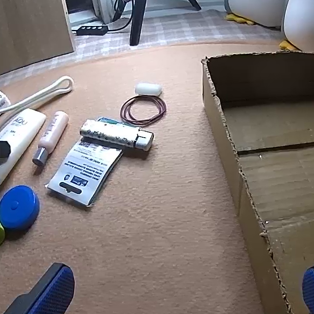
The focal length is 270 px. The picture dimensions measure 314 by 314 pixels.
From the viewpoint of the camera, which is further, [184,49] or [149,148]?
[184,49]

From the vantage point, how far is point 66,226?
0.245 meters

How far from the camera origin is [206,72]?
25.4cm

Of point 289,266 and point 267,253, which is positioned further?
point 289,266

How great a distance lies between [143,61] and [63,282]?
35.8cm

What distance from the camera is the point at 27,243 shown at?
23.9 cm

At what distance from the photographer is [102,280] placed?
0.209 meters

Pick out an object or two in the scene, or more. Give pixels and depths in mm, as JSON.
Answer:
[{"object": "open cardboard box", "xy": [308, 168], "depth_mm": 244}, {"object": "tube", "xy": [17, 134], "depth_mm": 312}]

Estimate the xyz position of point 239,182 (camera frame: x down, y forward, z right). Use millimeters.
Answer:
(18, 188, 60)

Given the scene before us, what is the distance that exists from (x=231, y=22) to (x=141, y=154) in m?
0.356

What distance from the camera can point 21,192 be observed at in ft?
0.855

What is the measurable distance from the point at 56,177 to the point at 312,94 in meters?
0.327

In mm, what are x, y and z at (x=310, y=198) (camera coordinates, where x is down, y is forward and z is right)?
(37, 223, 143)

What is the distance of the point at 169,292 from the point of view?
19.6 cm

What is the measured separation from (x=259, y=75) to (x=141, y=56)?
197mm

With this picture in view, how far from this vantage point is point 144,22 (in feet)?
1.644

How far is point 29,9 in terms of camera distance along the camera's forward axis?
0.393 m

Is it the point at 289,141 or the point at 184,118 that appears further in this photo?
the point at 184,118
